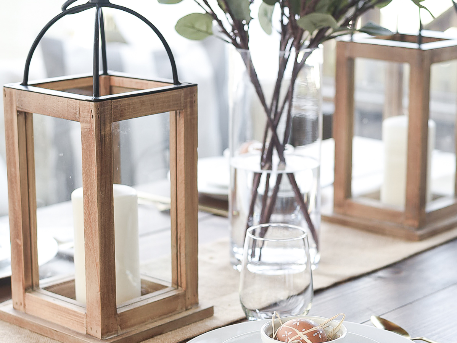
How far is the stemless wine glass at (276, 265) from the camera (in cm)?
188.1
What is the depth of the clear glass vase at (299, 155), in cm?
216.7
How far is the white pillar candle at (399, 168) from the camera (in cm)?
236.6
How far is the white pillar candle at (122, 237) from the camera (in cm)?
191.3
